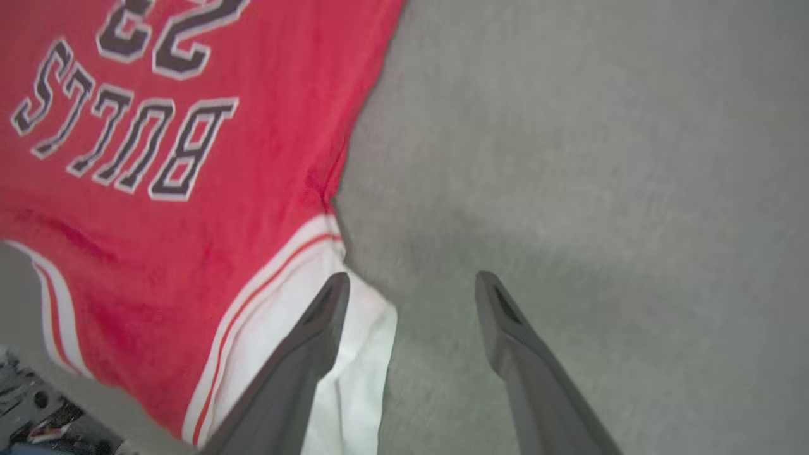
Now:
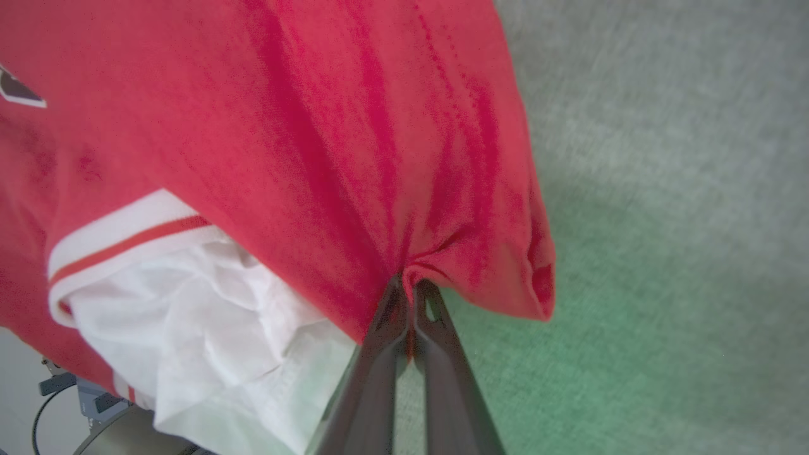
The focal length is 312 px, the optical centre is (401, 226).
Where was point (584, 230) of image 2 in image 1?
[548, 310]
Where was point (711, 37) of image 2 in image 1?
[606, 215]
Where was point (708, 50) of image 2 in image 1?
[605, 221]
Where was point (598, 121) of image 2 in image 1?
[552, 252]
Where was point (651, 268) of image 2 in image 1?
[584, 334]
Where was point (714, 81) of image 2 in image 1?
[609, 236]
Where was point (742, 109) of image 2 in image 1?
[624, 250]
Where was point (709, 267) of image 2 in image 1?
[615, 335]
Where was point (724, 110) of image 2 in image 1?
[615, 250]
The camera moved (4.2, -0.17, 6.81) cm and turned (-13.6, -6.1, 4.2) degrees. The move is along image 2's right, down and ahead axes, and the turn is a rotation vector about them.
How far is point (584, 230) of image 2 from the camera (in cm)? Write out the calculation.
Match in image 1: (548, 310)
Lens distortion: small
Without the rotation = (548, 310) rotated by (13.6, 6.1, -4.2) degrees = (589, 224)
Shift in y = 224 - 230 = -6 px, too small to triangulate
Depth: about 9.2 cm
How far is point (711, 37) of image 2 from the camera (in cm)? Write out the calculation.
Match in image 1: (606, 215)
Lens distortion: too large to triangulate
Depth: about 7.7 cm
